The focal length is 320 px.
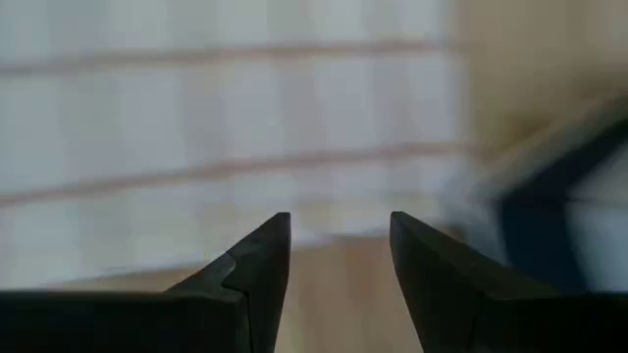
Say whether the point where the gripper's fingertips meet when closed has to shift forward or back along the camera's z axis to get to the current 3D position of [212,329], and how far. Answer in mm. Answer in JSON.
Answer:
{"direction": "back", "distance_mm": 68}

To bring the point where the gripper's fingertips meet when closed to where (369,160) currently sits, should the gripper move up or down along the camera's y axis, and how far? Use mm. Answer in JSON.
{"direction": "up", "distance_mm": 29}

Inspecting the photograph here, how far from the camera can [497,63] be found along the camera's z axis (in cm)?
21.5

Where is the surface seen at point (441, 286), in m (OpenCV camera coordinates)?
(0.030, 0.026, 0.074)

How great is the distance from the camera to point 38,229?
0.16 m

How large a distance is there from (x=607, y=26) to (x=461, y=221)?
0.606ft

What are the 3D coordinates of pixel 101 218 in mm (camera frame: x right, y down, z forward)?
(-113, 22, 168)

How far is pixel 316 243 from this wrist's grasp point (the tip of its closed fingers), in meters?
0.09

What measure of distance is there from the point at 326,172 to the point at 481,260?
128 millimetres

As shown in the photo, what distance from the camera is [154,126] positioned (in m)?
0.17

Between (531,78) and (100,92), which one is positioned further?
(531,78)

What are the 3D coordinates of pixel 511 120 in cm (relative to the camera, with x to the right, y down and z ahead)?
(13.6, -3.9, 21.8)

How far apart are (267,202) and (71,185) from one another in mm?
103

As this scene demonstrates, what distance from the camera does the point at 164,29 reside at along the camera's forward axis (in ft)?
0.57

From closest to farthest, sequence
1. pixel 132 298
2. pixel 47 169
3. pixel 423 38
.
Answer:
pixel 132 298
pixel 47 169
pixel 423 38

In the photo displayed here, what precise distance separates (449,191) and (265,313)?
173 millimetres

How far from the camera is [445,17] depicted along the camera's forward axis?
0.21 m

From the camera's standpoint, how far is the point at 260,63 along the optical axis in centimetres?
18.5

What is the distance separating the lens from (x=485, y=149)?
0.702 feet

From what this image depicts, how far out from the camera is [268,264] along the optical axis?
70 mm

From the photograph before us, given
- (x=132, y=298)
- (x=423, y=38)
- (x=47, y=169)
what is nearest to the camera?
(x=132, y=298)

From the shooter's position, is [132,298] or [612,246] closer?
[132,298]

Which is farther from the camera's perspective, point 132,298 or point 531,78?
point 531,78

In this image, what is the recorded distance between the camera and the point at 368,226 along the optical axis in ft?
0.65

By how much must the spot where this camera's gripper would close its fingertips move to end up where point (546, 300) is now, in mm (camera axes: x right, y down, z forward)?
(24, 0, -63)

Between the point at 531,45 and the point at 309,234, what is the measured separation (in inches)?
7.96

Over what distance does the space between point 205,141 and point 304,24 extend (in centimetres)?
9.1
